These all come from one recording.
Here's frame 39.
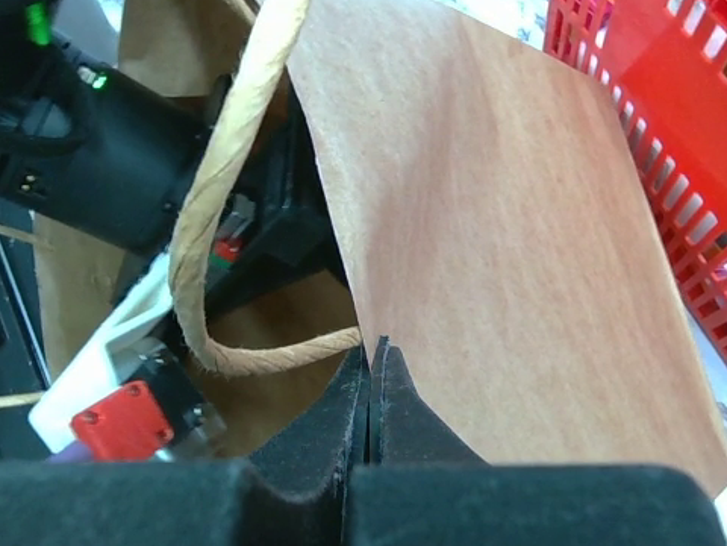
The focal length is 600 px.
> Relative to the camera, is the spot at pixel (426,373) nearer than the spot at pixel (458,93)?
yep
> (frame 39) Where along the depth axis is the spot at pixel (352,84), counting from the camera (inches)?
approx. 7.2 in
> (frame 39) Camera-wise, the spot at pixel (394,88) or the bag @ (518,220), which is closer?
the spot at pixel (394,88)
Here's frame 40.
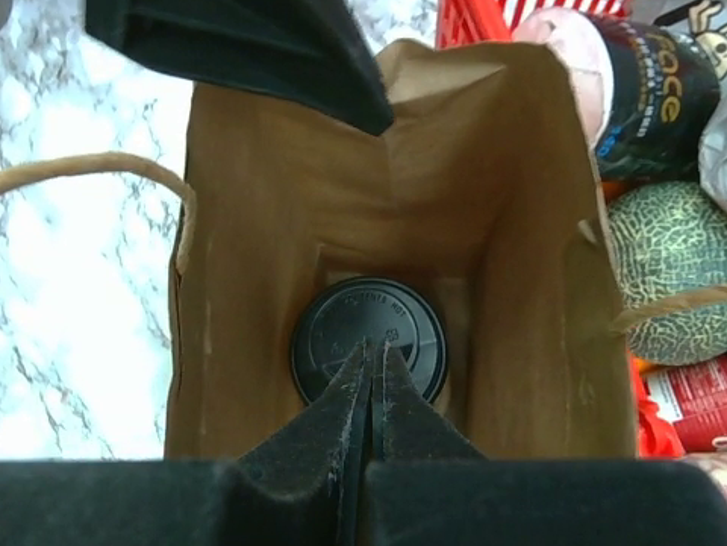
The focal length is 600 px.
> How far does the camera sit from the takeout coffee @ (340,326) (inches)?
approx. 13.2 in
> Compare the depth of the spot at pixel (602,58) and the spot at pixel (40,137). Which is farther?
the spot at pixel (40,137)
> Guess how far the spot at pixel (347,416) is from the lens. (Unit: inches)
approx. 3.9 in
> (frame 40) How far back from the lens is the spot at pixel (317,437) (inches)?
approx. 3.5 in
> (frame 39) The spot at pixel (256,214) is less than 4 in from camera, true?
nope
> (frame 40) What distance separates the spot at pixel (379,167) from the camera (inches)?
approx. 10.8 in
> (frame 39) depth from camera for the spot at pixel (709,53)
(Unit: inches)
approx. 11.7 in
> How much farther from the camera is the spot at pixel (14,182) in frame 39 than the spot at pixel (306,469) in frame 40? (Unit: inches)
4.6 in
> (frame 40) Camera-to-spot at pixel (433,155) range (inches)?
approx. 10.2 in
